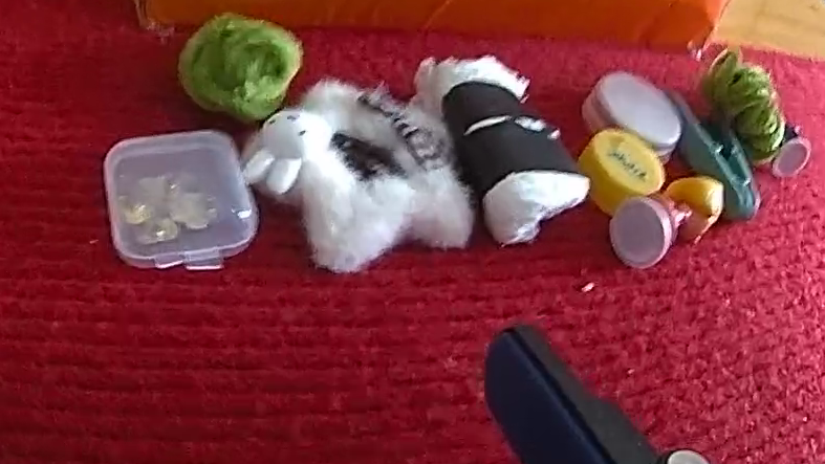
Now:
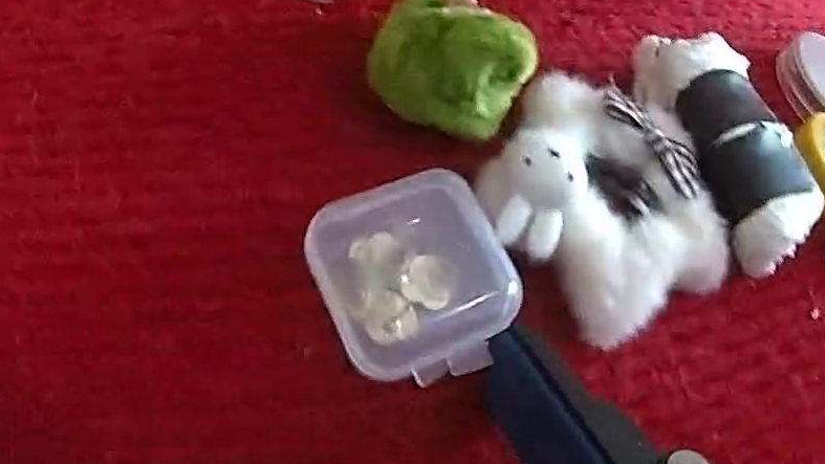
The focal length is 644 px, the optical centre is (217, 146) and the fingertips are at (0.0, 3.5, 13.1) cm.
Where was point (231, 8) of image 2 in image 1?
[96, 34]
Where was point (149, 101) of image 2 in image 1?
[24, 85]
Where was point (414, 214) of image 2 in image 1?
[188, 162]
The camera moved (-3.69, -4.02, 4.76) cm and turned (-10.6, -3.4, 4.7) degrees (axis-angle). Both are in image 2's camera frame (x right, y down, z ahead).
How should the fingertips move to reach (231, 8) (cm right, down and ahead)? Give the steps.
In image 1: (96, 34)
Lens distortion: small
Without the rotation = (96, 34) rotated by (10.6, 3.4, -4.7) degrees = (116, -83)
Disparity in x = 116 - 231 = -115 px
Pixels from centre = 116 - 217 = -101 px
Depth = (focal length * move right - pixels from centre * move ahead) / disparity = (644 * (-3.69) - (-101) * 4.76) / (-115) = (-2376.36 - (-480.76)) / (-115) = -1895.6 / (-115) = 16.5 cm
Right of the camera = (x - centre x) * depth / focal length = (231 - 217) * 16.5 / 644 = 0.4 cm
Down from the camera = (y - centre y) * depth / focal length = (8 - 146) * 16.5 / 644 = -3.5 cm
Offset = (right, down, depth) - fingertips = (0.4, -3.5, 16.5) - (0.0, 3.5, 13.1) = (0.4, -7.0, 3.4) cm
Between the fingers? no
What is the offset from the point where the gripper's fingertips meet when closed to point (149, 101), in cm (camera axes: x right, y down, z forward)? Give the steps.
In image 1: (24, 85)
Lens distortion: small
Without the rotation = (24, 85) rotated by (10.6, 3.4, -4.7) degrees = (50, -22)
Disparity in y = -22 - 101 = -123 px
Pixels from centre = -22 - 146 = -168 px
Depth = (focal length * move down - pixels from centre * move ahead) / disparity = (644 * (-4.02) - (-168) * 4.76) / (-123) = (-2588.88 - (-799.68)) / (-123) = -1789.2 / (-123) = 14.5 cm
Right of the camera = (x - centre x) * depth / focal length = (149 - 217) * 14.5 / 644 = -1.5 cm
Down from the camera = (y - centre y) * depth / focal length = (101 - 146) * 14.5 / 644 = -1.0 cm
Offset = (right, down, depth) - fingertips = (-1.5, -1.0, 14.5) - (0.0, 3.5, 13.1) = (-1.5, -4.5, 1.4) cm
Between the fingers? no
